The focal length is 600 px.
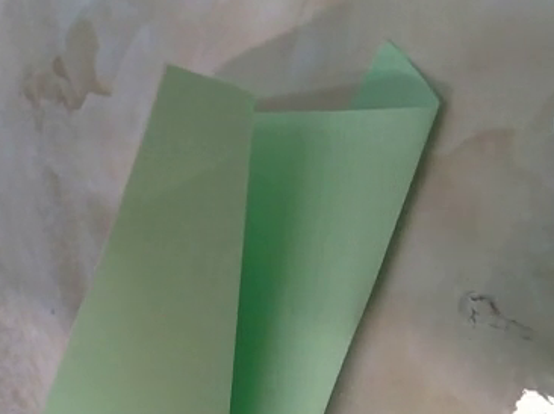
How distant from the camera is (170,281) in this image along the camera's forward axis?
0.106 m

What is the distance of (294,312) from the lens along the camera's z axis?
0.128m

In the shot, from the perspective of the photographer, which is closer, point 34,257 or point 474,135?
point 474,135

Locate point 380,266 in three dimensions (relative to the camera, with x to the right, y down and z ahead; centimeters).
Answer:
(2.0, 1.2, 11.7)

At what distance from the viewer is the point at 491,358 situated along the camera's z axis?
10.2 cm

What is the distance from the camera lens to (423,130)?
10.5cm

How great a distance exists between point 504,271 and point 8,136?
0.246 meters

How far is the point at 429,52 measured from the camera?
0.103m

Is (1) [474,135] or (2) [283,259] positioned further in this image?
(2) [283,259]

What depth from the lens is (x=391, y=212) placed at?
111 millimetres

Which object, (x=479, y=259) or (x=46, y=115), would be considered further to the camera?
(x=46, y=115)

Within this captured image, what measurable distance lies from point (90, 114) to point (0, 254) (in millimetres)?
162

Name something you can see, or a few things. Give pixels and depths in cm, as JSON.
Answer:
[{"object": "creased paper", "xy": [294, 266], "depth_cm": 12.6}]

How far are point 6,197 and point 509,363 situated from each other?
0.871 feet

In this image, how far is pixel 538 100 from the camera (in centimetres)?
9.0

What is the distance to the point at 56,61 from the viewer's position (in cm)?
21.9

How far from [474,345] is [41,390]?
0.926 ft

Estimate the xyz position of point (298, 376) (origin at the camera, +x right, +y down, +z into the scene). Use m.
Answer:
(0.005, 0.038, 0.131)
